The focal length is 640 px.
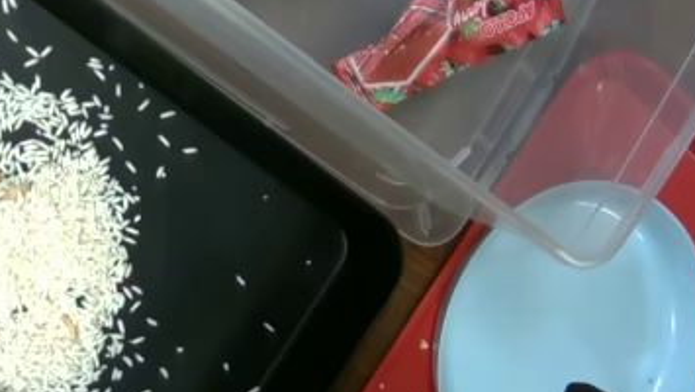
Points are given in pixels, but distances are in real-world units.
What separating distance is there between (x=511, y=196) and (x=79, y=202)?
0.209 metres

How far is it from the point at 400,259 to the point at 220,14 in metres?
0.143

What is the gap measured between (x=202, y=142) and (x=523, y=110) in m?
0.174

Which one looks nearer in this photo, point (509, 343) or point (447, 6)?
point (447, 6)

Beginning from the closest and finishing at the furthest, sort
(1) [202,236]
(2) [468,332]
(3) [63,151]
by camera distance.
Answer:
(3) [63,151] → (1) [202,236] → (2) [468,332]

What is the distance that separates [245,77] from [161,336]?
0.422 ft

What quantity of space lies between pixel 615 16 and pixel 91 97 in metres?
0.265

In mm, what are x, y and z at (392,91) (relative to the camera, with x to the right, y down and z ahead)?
(20, -50, 311)

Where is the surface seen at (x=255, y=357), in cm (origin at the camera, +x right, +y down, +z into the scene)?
(-4.7, 8.1, 31.5)

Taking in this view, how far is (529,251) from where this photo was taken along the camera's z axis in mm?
373

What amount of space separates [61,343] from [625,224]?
0.799ft

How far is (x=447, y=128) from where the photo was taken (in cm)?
34.5

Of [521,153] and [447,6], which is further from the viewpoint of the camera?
[521,153]

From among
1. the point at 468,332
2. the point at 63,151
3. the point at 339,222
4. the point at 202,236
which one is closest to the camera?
the point at 63,151

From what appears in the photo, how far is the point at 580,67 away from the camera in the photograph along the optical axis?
350mm

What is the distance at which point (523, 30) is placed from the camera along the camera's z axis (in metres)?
0.340

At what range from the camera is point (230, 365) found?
1.015 feet

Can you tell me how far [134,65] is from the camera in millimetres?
274

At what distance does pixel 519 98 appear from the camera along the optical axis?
35.9 cm

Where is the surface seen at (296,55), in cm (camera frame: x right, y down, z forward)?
(-1.7, -4.6, 20.9)

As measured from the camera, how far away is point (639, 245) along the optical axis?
16.03 inches

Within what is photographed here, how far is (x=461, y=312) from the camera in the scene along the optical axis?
1.176ft

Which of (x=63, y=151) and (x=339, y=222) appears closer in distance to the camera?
(x=63, y=151)
